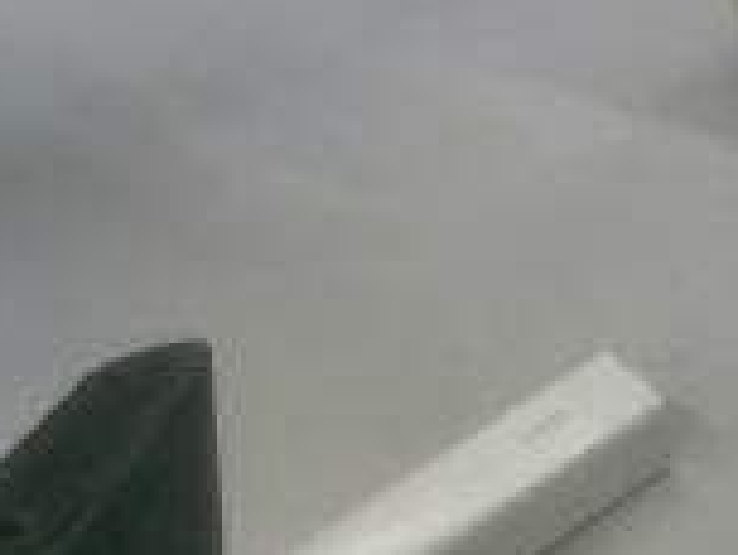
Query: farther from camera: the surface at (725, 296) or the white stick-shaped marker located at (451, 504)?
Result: I think the surface at (725, 296).
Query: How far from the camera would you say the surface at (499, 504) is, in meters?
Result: I'd say 0.179 m.
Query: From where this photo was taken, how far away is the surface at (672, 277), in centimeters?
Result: Its depth is about 23.7 cm.
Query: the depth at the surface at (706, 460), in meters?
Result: It's roughly 0.196 m from the lens.
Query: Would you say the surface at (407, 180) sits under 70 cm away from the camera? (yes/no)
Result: Yes.
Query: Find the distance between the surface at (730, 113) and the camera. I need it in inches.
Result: Approximately 10.9 in.
